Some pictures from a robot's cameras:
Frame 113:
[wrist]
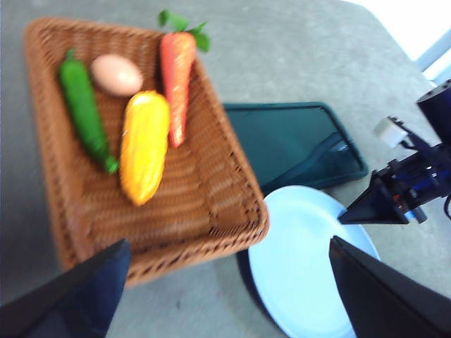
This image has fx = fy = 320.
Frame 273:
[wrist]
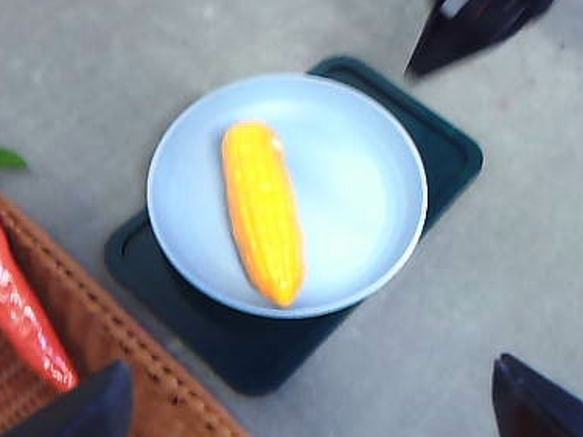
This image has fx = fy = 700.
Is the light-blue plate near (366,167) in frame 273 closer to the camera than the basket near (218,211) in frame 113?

No.

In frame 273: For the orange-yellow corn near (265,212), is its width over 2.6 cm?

Yes.

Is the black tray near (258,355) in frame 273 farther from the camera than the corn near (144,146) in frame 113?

Yes.

